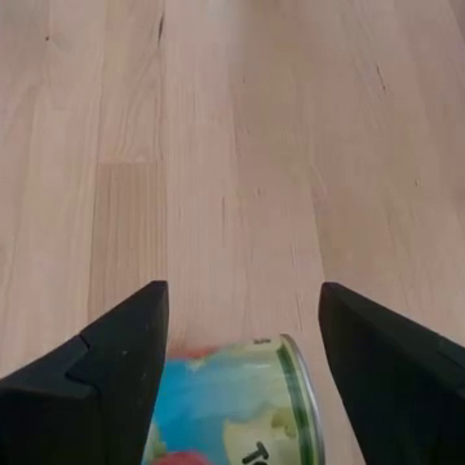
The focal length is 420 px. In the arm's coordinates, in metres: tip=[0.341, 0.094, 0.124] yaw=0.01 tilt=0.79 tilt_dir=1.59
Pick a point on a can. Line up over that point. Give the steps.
Can: at (234, 401)
Going straight down, the gripper lands at: (233, 351)
Offset right in the picture ≈ 0.000 m
Offset up in the picture ≈ -0.020 m
Picture right, in the arm's axes = (cos(yaw), sin(yaw)) = (cos(0.01), sin(0.01)) = (1.000, 0.010)
Picture up, in the arm's axes = (-sin(yaw), cos(yaw)) = (-0.010, 1.000)
Move = offset right × picture right + offset up × picture up = 0.000 × (1.000, 0.010) + (-0.020) × (-0.010, 1.000) = (0.000, -0.020) m
New position = tip + move = (0.341, 0.094) + (0.000, -0.020) = (0.341, 0.074) m
Length of the move = √(0.000² + (-0.020)²) = 0.02000 m
Lined up before the move (within 0.02 m)? 0.02000 ≥ 0.02, so no
